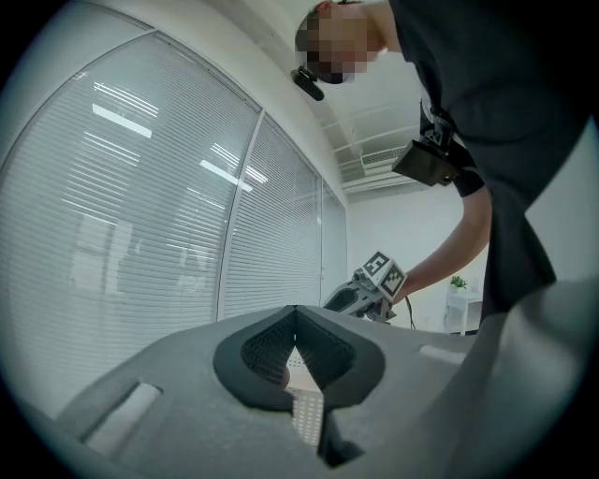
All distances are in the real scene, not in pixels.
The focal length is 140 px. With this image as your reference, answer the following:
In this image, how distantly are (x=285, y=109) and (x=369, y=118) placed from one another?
149.9 centimetres

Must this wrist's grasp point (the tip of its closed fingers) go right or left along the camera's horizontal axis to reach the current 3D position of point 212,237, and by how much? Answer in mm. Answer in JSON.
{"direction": "left", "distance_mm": 422}

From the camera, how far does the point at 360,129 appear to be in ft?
6.612

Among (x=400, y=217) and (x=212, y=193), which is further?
(x=400, y=217)

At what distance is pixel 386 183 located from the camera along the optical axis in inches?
90.56

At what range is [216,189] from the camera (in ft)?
2.152

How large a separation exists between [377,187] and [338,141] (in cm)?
121.6

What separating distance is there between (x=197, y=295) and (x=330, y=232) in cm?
168.9

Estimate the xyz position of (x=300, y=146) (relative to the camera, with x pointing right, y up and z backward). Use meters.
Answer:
(0.031, 1.071, -1.469)

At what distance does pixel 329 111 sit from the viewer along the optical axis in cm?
192.7

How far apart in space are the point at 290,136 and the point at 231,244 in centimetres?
126.0

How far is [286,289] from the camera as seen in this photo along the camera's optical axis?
1031 mm

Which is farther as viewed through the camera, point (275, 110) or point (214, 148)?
point (275, 110)

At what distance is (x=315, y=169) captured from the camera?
5.655 feet

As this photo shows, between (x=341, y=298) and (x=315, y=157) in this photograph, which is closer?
(x=341, y=298)

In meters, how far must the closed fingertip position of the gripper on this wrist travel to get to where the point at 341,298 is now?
0.244

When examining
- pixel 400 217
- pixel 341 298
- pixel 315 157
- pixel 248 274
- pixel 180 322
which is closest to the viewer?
pixel 341 298

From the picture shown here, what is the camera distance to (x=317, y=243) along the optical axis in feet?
5.041

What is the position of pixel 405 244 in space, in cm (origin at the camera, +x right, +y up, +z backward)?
(188.1, -10.7, -212.9)

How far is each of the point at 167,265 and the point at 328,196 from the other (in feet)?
6.576

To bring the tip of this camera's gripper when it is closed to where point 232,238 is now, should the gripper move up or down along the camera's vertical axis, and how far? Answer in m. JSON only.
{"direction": "up", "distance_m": 0.056}

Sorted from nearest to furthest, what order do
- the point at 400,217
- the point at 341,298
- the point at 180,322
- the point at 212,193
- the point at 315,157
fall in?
the point at 341,298 < the point at 180,322 < the point at 212,193 < the point at 315,157 < the point at 400,217

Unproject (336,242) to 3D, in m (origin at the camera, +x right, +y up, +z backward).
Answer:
(0.565, -0.063, -2.047)

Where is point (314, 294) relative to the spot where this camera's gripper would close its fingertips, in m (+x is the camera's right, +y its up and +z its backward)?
(0.161, -0.513, -1.262)

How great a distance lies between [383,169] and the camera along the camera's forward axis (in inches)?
85.02

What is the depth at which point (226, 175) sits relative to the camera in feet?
2.316

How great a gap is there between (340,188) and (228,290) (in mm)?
2597
